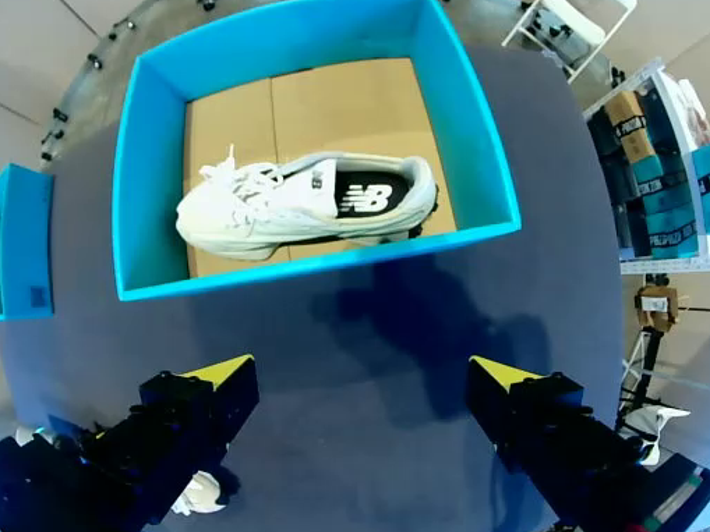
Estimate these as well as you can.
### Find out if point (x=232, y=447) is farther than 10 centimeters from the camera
Yes

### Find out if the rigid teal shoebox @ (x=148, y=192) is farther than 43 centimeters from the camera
No

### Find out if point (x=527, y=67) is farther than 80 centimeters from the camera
No

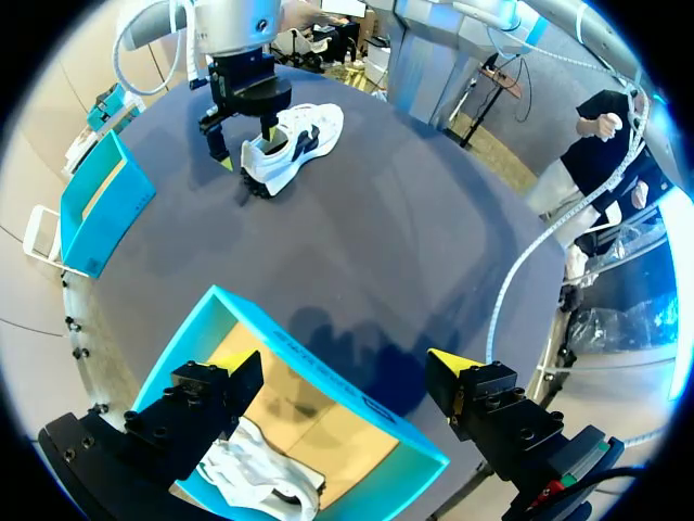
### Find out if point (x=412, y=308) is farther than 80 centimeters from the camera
No

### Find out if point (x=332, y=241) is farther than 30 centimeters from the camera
Yes

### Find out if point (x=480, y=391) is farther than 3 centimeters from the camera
Yes

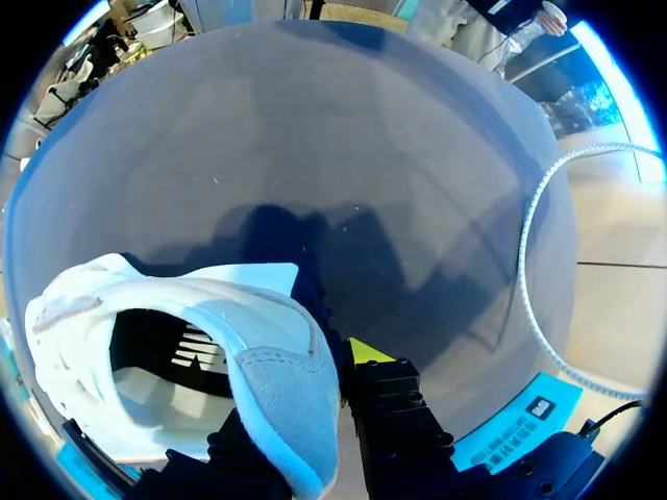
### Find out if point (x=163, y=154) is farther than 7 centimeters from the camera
Yes

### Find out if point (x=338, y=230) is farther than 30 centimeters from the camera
No

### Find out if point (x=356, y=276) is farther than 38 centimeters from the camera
No

